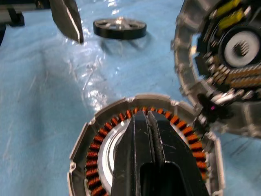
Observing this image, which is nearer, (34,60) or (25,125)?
(25,125)

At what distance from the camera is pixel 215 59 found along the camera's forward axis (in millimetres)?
93

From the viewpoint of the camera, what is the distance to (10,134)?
0.559 ft

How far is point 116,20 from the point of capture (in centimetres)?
26.1

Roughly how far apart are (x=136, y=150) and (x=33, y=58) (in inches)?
11.58

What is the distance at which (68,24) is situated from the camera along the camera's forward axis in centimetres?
11.3

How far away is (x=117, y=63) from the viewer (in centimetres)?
22.6

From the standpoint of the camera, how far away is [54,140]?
6.09 inches

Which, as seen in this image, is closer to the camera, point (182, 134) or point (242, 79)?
point (242, 79)

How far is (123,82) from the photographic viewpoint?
0.196 metres

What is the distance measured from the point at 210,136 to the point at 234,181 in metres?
0.038

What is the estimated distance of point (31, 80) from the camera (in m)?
0.236

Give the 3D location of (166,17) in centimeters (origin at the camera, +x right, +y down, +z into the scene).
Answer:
(7.3, -15.7, 31.0)

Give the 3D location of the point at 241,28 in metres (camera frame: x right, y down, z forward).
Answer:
(0.055, -0.034, 0.077)

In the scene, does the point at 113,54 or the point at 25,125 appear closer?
the point at 25,125

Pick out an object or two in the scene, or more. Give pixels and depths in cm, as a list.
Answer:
- spoked rotor (119, 29): 22.7 cm

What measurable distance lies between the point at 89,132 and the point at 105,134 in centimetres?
1.1

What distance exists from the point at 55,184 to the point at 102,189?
0.057 meters
